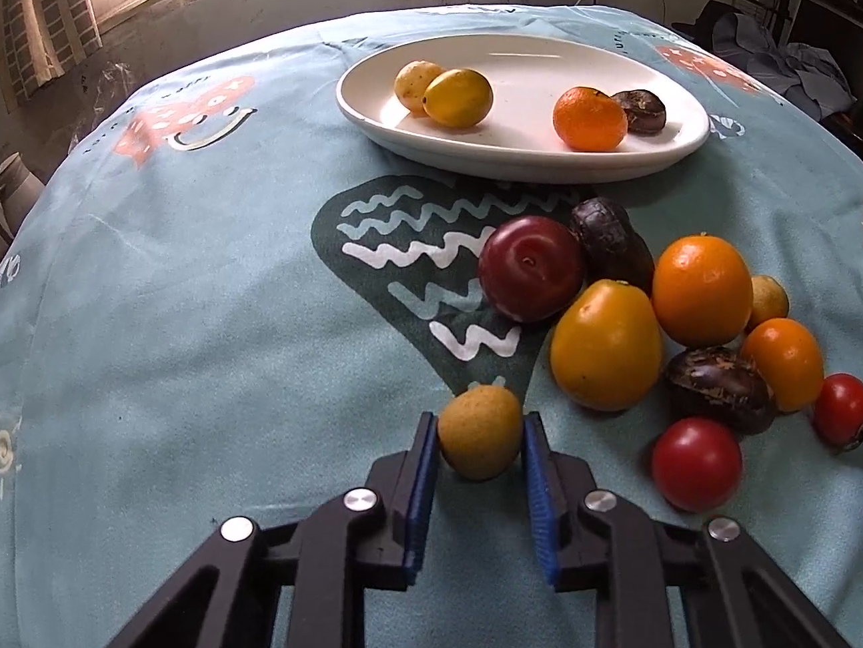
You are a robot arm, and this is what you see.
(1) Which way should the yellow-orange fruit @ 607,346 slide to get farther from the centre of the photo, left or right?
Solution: right
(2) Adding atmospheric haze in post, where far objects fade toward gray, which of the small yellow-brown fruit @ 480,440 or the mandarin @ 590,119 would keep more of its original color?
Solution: the small yellow-brown fruit
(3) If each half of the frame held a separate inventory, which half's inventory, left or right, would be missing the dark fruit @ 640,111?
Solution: left
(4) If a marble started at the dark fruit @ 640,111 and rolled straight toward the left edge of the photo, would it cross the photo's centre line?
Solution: yes
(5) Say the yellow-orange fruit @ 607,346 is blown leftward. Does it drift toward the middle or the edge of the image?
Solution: the middle
